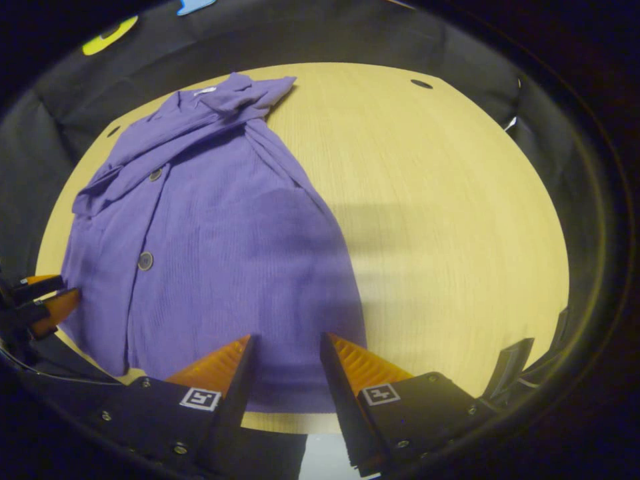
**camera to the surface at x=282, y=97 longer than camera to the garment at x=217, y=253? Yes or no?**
Yes

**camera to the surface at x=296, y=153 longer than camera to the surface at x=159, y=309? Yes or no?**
Yes

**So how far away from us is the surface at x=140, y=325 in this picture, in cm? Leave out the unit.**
13.3

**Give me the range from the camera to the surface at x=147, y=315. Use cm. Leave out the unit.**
13.8

